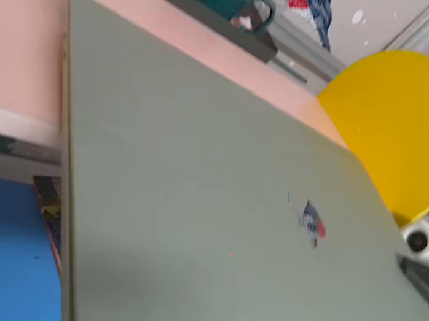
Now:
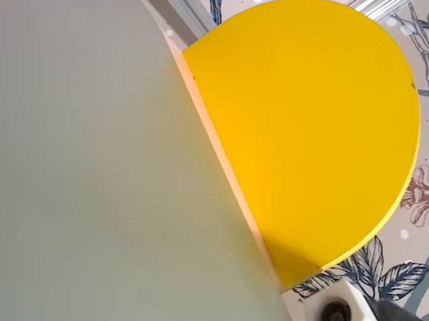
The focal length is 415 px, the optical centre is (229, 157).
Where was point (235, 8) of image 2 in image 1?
[338, 33]
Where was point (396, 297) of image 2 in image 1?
out of view
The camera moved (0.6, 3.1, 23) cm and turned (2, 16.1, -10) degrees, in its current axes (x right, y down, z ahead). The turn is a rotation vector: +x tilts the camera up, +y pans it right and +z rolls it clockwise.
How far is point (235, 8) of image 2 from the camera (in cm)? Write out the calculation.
Same point in image 1: (338, 33)
Lens distortion: small, but non-square pixels can throw off triangulation
Depth by eye ≈ 62.6 cm
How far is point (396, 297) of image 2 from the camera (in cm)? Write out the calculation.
Same point in image 1: out of view, so can't triangulate
Depth by eye ≈ 55.8 cm
